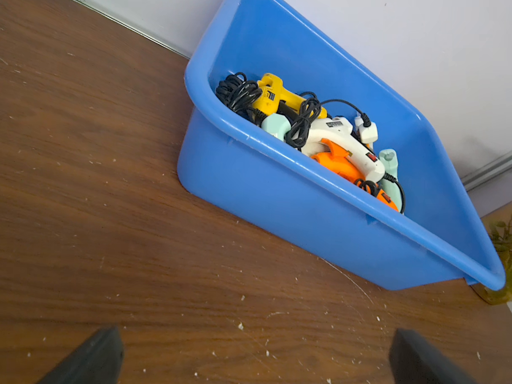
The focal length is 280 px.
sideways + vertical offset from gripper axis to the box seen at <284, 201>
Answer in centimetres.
3.2 cm right, 5.8 cm down
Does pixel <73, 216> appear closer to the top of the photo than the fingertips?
yes
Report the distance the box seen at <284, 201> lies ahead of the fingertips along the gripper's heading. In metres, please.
0.167 m
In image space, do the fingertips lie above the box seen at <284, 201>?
no
